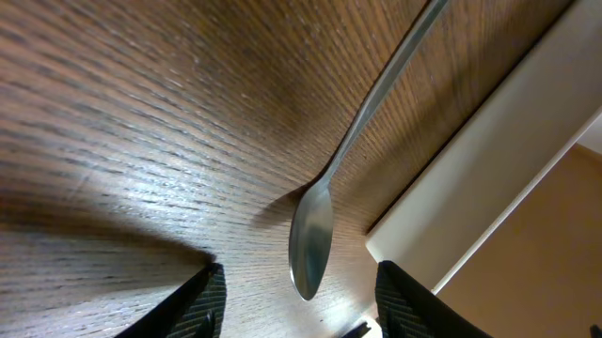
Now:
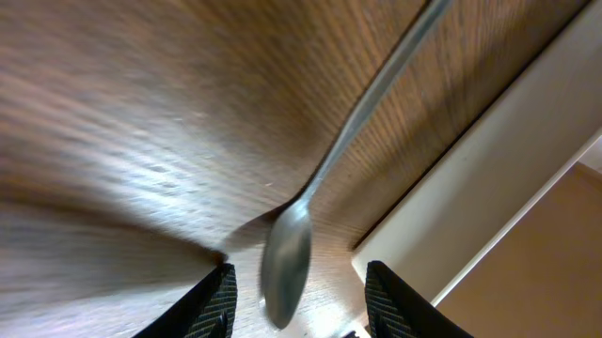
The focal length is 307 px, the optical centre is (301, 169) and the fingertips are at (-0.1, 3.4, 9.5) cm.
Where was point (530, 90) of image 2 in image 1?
[532, 74]
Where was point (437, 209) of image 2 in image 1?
[446, 192]
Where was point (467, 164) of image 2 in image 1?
[471, 150]
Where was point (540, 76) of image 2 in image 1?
[541, 60]
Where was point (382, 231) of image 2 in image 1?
[393, 215]
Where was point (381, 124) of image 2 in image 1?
[394, 106]
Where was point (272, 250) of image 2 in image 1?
[299, 226]
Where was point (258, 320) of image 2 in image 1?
[281, 302]
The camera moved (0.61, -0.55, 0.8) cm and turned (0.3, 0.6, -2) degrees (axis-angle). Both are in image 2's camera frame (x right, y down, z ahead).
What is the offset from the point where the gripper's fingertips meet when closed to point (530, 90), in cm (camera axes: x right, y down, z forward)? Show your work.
Match in image 1: (532, 74)
Lens distortion: small
With the camera's turn undone = (532, 74) rotated by (-0.3, -0.6, 2) degrees = (530, 84)
Parallax in y = 84 − 90 = -6 px, too small to triangulate
Estimated depth ≈ 15.8 cm
Right of the camera ≈ 12.0 cm
Down from the camera ≈ -4.2 cm
From the fingertips = (right, down, depth) − fingertips = (12.0, -4.2, 15.8) − (-0.1, 3.4, 9.5) = (12.1, -7.6, 6.3) cm
Between the fingers? no
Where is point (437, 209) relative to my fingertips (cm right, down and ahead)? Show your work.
Match in image 1: (446, 192)
Lens distortion: small, but the shift is too small to rely on once the turn is undone
Estimated depth ≈ 16.0 cm
Right of the camera = (x − centre x) × depth ÷ focal length = (437 − 301) × 16.0 ÷ 307 = 7.1 cm
Down from the camera = (y − centre y) × depth ÷ focal length = (209 − 169) × 16.0 ÷ 307 = 2.1 cm
From the fingertips = (right, down, depth) − fingertips = (7.1, 2.1, 16.0) − (-0.1, 3.4, 9.5) = (7.2, -1.3, 6.5) cm
Between the fingers? no
